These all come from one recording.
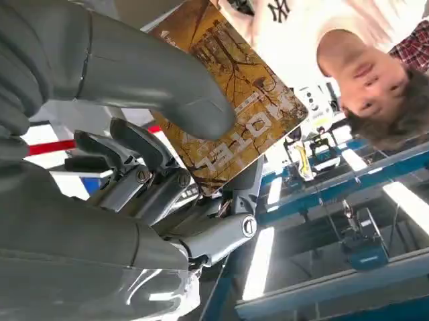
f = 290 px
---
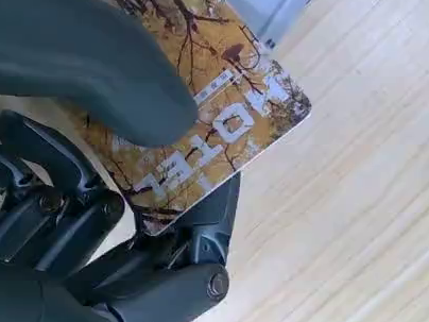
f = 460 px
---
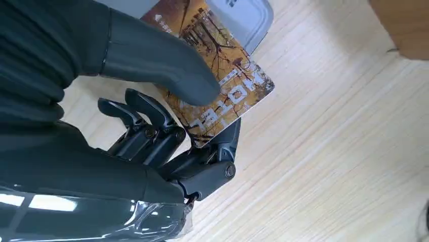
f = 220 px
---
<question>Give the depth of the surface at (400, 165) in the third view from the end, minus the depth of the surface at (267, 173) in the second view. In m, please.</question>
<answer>3.34 meters</answer>
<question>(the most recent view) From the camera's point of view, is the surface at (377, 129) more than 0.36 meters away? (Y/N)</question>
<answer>N</answer>
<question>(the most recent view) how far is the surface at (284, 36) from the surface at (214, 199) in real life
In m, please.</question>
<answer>0.18 meters</answer>
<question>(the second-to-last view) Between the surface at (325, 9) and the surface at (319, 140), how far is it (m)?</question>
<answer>0.05 meters</answer>
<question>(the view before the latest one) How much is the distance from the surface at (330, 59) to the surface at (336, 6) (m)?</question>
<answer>0.02 meters</answer>
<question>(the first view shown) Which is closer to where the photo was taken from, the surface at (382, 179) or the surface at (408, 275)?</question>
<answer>The surface at (408, 275)</answer>
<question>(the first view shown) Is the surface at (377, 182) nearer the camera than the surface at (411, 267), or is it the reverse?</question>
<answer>The surface at (411, 267)</answer>
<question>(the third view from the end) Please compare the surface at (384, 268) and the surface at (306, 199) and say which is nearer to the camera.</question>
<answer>The surface at (384, 268)</answer>
